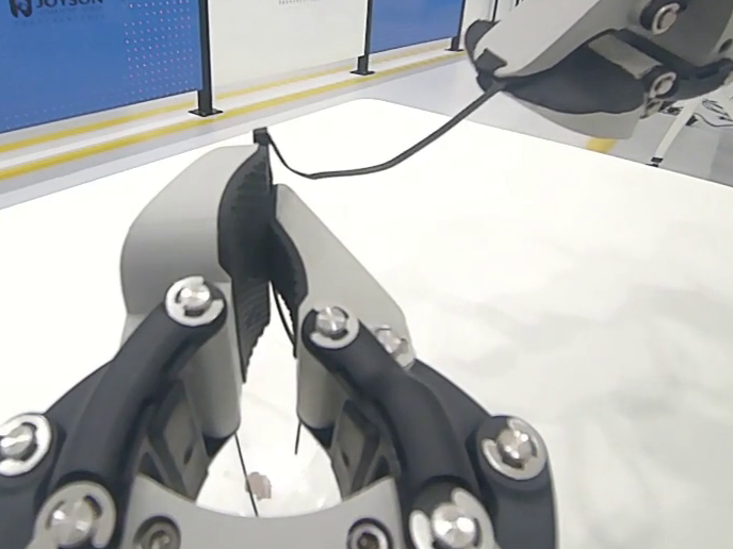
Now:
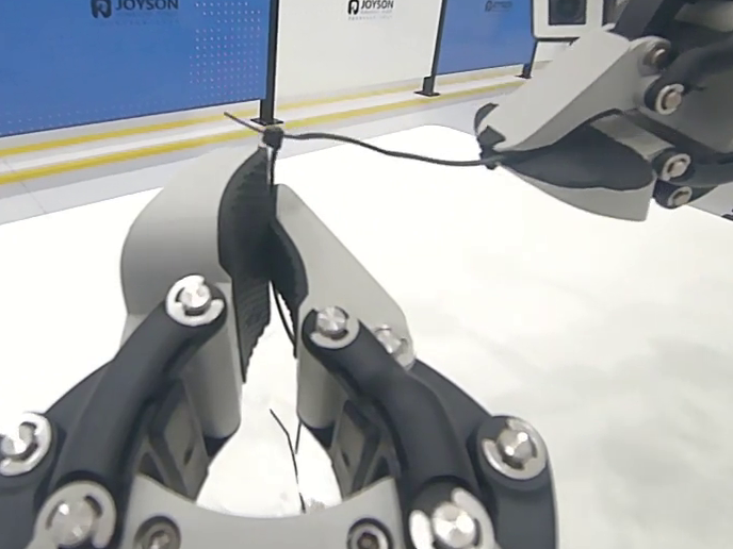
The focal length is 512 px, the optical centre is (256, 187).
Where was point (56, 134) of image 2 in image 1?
out of view
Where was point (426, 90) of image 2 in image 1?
[361, 69]
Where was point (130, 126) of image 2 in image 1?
[66, 127]
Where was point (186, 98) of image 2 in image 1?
[122, 94]
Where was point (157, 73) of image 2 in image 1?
[89, 72]
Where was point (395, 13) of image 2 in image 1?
out of view
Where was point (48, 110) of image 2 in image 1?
out of view
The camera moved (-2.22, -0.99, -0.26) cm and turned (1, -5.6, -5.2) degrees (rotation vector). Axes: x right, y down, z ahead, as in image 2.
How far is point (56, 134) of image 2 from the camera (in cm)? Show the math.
Same point in image 1: out of view, so can't triangulate
Depth by eye ≈ 252.5 cm
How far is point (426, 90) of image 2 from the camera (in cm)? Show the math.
Same point in image 1: (361, 69)
Lens distortion: small
Without the rotation = (361, 69) rotated by (-1, 5.6, 5.2) degrees = (424, 88)
Parallax in x = 424 - 426 = -2 px, too small to triangulate
Depth by eye ≈ 362.5 cm
